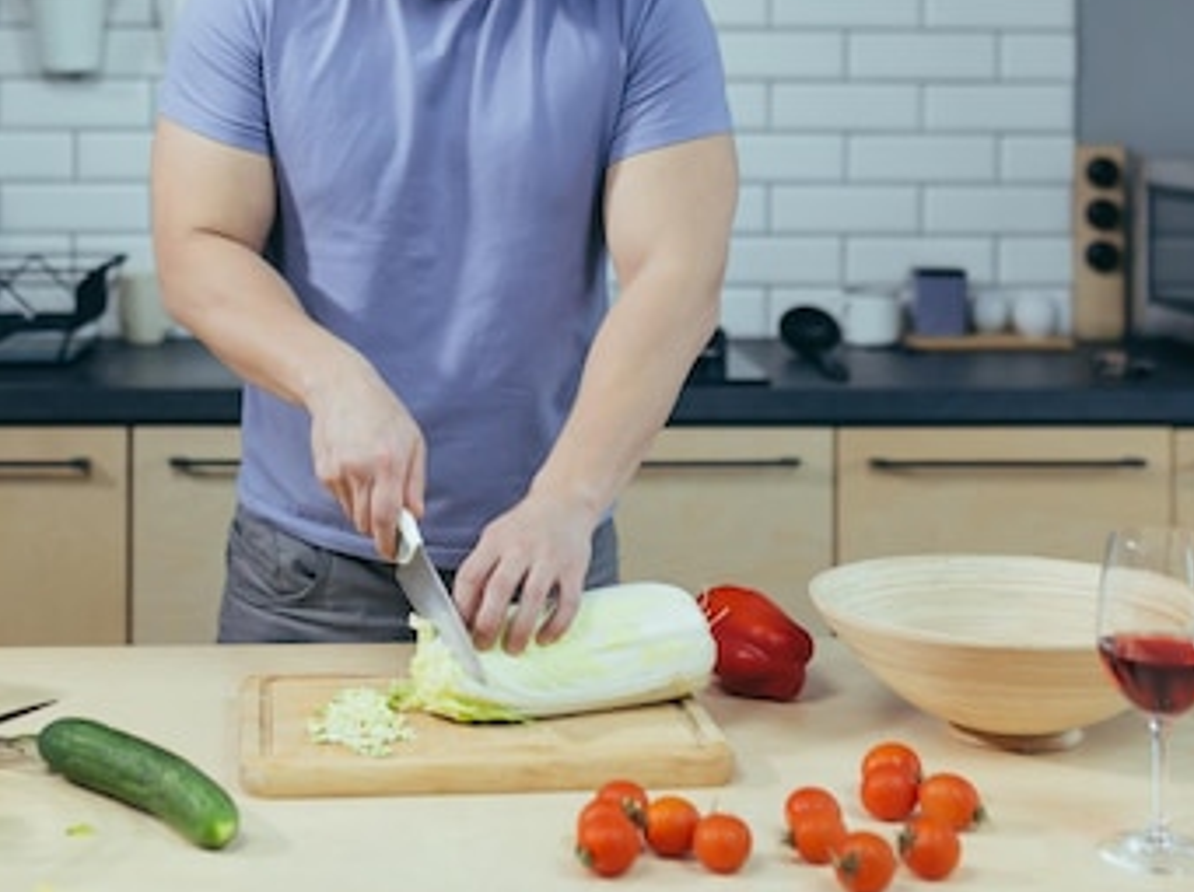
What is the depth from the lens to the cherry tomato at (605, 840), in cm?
148.5
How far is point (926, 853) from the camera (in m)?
1.481
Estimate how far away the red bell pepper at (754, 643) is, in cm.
189.6
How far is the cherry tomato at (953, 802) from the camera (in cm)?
156.1
